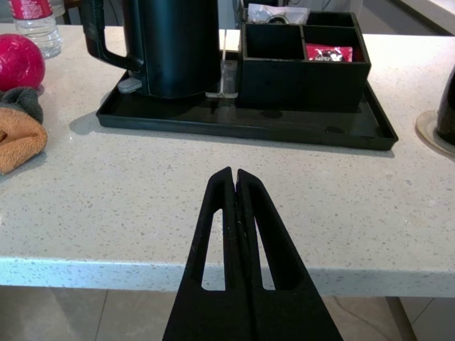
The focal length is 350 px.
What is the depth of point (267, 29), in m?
0.499
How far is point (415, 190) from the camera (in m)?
0.364
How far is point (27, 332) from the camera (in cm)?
114.8
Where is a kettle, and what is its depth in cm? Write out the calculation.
Location: (176, 49)
Opposite edges: (87, 49), (219, 49)
Size in pixels = 219 - 87 = 132 px
Real size: about 16.7 cm
Distance = focal length * real size / size in pixels = 350 * 16.7 / 132 = 44.3 cm
